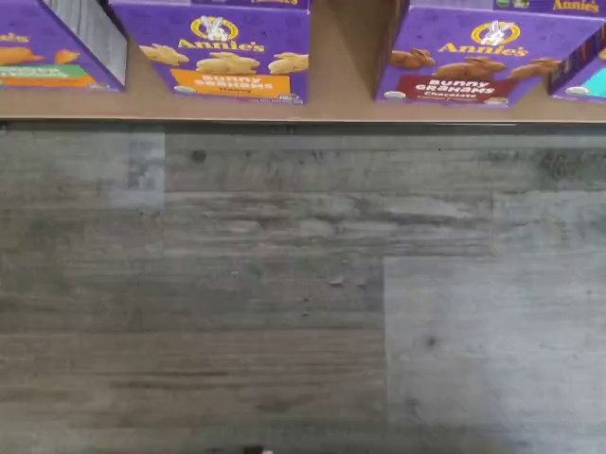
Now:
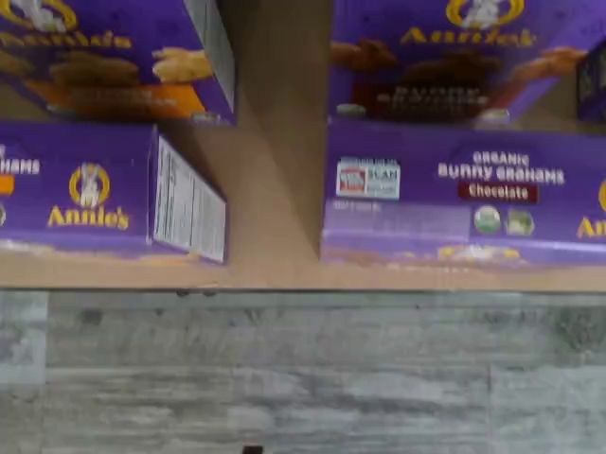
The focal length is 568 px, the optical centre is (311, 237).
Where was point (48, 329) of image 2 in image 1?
[166, 165]
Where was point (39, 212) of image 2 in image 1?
out of view
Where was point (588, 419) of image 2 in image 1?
[564, 228]
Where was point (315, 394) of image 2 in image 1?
[364, 212]
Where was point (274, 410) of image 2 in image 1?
[333, 223]
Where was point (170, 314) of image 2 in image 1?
[256, 155]
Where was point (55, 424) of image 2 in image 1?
[173, 233]
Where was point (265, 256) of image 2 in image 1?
[334, 97]
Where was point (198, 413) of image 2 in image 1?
[278, 225]
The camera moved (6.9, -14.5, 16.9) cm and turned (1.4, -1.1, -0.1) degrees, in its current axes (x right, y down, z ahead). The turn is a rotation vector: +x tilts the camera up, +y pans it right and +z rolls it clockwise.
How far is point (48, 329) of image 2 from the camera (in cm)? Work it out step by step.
In image 1: (166, 165)
Lens distortion: small
Without the rotation = (166, 165) rotated by (-1.4, 1.1, 0.1) degrees = (178, 179)
Disparity in y = 179 − 329 = -150 px
Pixels from centre = 179 − 237 = -58 px
Depth = (focal length × move down − pixels from centre × move ahead) / disparity = (568 × (-14.5) − (-58) × 16.9) / (-150) = (-8236 − (-980.2)) / (-150) = -7255.8 / (-150) = 48.4 cm
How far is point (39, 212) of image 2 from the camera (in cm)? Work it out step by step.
In image 1: out of view, so can't triangulate
Depth by eye ≈ 22.3 cm
